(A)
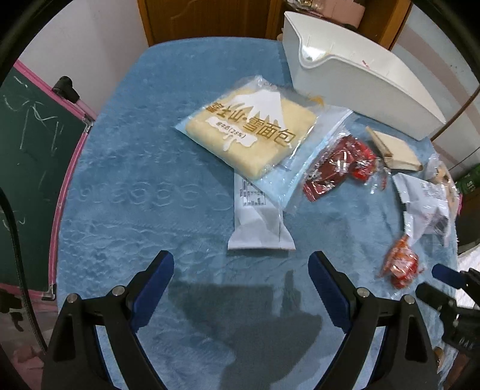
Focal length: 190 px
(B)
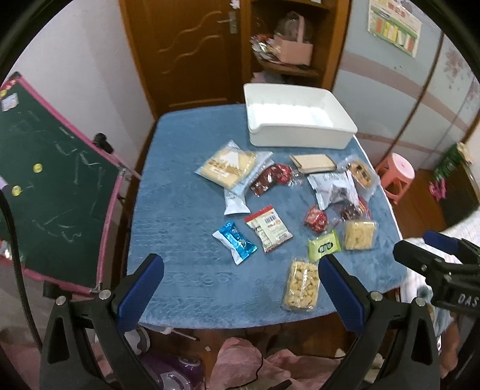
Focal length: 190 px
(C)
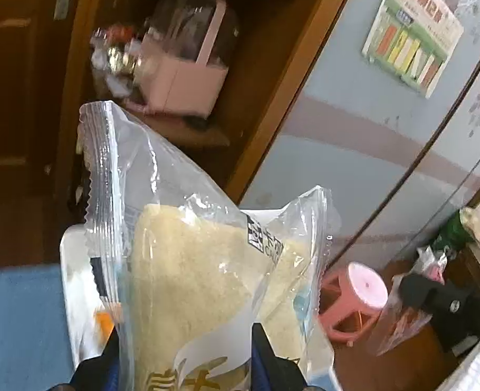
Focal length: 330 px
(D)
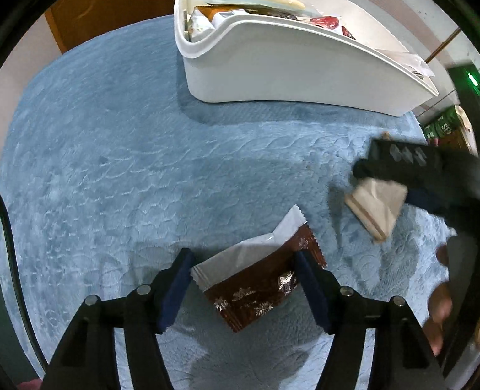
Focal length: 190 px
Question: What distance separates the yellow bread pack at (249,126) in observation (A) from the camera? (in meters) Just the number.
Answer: 0.135

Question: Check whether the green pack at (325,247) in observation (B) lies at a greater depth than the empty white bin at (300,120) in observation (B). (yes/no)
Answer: No.

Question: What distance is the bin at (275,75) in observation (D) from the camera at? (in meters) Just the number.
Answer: 0.143

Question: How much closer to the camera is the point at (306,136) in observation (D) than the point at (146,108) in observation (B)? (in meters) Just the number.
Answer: 1.170

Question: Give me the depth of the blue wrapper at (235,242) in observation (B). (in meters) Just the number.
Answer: 0.346

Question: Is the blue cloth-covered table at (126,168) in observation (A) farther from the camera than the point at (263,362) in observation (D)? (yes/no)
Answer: Yes.

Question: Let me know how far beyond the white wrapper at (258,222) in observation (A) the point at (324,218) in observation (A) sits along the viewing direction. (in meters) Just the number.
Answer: 0.023

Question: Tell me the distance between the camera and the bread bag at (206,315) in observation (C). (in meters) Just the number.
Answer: 0.099

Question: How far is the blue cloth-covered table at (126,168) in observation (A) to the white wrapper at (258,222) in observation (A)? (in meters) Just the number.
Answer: 0.153

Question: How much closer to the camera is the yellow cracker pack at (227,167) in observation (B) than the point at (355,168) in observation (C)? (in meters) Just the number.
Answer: 0.627

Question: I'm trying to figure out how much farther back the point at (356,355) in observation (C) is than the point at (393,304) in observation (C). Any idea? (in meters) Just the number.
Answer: 1.248

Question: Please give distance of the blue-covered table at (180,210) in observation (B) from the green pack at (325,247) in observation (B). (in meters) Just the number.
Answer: 0.319

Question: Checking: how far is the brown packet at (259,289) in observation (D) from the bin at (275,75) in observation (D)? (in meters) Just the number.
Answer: 0.170

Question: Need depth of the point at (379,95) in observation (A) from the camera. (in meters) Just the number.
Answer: 0.165

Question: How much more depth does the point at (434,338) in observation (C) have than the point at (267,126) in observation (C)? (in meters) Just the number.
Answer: 1.121

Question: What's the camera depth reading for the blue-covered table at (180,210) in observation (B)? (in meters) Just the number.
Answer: 0.403

